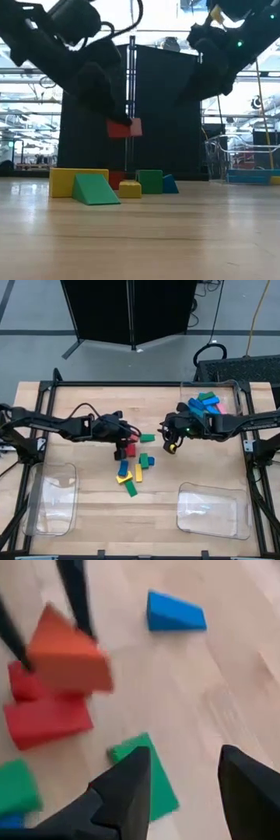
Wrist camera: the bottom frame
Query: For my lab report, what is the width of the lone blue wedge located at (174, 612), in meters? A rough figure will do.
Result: 0.03 meters
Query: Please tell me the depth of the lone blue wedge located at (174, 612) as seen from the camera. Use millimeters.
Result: 331 millimeters
